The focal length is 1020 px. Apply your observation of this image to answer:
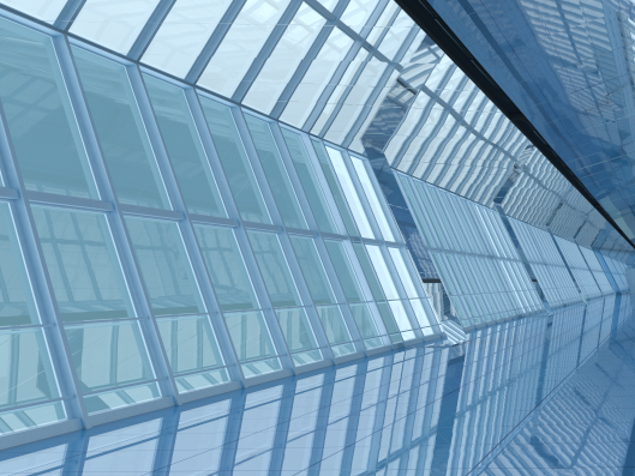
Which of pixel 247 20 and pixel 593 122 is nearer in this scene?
pixel 247 20

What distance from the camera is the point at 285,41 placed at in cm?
1167

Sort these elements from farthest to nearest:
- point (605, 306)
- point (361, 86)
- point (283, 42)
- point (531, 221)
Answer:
point (531, 221) > point (605, 306) > point (361, 86) > point (283, 42)

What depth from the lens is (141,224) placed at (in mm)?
36004

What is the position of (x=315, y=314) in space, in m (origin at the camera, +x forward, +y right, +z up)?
(17.57, -0.07, -1.20)

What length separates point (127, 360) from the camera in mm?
35362

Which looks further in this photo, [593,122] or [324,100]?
[593,122]

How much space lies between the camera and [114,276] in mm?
36165

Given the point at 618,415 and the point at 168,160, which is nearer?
the point at 618,415

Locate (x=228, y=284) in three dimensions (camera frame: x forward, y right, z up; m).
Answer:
(34.10, -2.91, -1.45)

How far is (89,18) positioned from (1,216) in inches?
1195

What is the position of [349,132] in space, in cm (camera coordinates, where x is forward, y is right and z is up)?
(2086, 67, 214)

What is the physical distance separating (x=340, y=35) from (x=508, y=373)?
4745 millimetres

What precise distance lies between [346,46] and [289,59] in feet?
4.63

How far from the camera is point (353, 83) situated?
1441 centimetres

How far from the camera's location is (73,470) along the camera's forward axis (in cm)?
715

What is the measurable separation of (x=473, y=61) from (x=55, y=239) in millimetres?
28142

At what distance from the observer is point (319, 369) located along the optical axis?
16.4 meters

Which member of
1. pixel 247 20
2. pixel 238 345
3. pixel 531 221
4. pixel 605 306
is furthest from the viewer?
pixel 531 221

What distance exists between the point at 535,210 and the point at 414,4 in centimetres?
3522

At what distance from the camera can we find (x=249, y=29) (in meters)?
11.1

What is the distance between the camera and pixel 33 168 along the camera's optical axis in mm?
39682

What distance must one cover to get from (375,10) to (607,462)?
4.89 m
